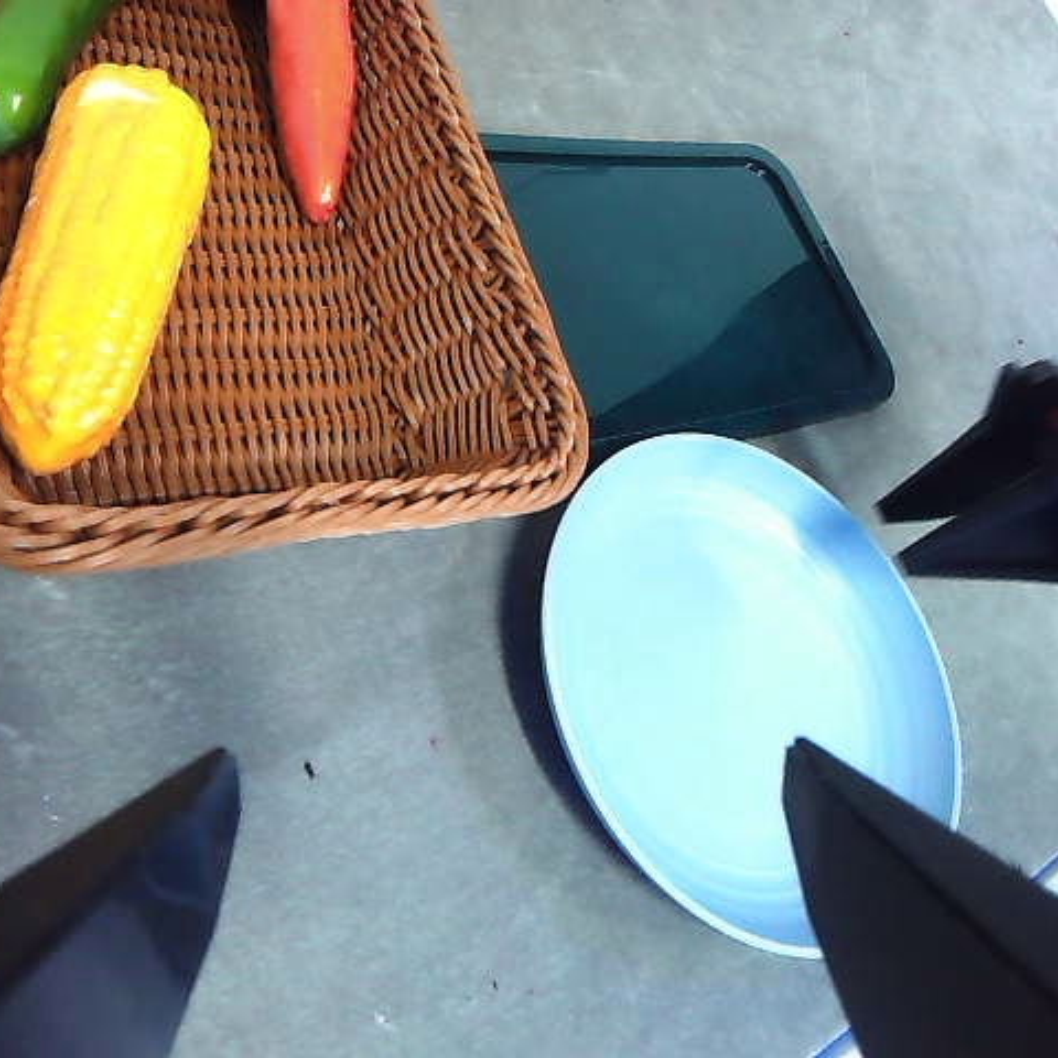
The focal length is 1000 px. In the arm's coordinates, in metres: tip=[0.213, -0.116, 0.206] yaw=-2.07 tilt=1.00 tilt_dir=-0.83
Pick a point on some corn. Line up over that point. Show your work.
Corn: pixel (109, 225)
Where the gripper would land: (204, 987)
Offset right in the image ≈ -0.070 m
Offset up in the image ≈ 0.183 m
Image right, in the arm's axes = (cos(yaw), sin(yaw)) = (cos(-2.07), sin(-2.07)) = (-0.479, -0.878)
Image up, in the arm's axes = (-sin(yaw), cos(yaw)) = (0.878, -0.479)
Move = offset right * image right + offset up * image up = -0.070 * (-0.479, -0.878) + 0.183 * (0.878, -0.479) = (0.194, -0.026) m
Goal = tip + move = (0.213, -0.116) + (0.194, -0.026) = (0.407, -0.142) m
Length of the move = sqrt(0.194^2 + (-0.026)^2) = 0.196 m
Already lined up (within 0.02 m)? 0.196 >= 0.02, so no
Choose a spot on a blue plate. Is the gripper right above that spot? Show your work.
Blue plate: pixel (726, 618)
Where the gripper would land: (204, 987)
Offset right in the image ≈ 0.188 m
Offset up in the image ≈ 0.150 m
Image right, in the arm's axes = (cos(yaw), sin(yaw)) = (cos(-2.07), sin(-2.07)) = (-0.479, -0.878)
Image up, in the arm's axes = (-sin(yaw), cos(yaw)) = (0.878, -0.479)
Move = offset right * image right + offset up * image up = 0.188 * (-0.479, -0.878) + 0.150 * (0.878, -0.479) = (0.042, -0.237) m
Goal = tip + move = (0.213, -0.116) + (0.042, -0.237) = (0.255, -0.353) m
Length of the move = sqrt(0.042^2 + (-0.237)^2) = 0.241 m
Lined up (within 0.02 m)? 0.241 >= 0.02, so no
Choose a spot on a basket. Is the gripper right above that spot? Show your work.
Basket: pixel (358, 375)
Where the gripper would land: (204, 987)
Offset right in the image ≈ 0.018 m
Offset up in the image ≈ 0.201 m
Image right, in the arm's axes = (cos(yaw), sin(yaw)) = (cos(-2.07), sin(-2.07)) = (-0.479, -0.878)
Image up, in the arm's axes = (-sin(yaw), cos(yaw)) = (0.878, -0.479)
Move = offset right * image right + offset up * image up = 0.018 * (-0.479, -0.878) + 0.201 * (0.878, -0.479) = (0.168, -0.112) m
Goal = tip + move = (0.213, -0.116) + (0.168, -0.112) = (0.381, -0.228) m
Length of the move = sqrt(0.168^2 + (-0.112)^2) = 0.202 m
Lined up (within 0.02 m)? 0.202 >= 0.02, so no
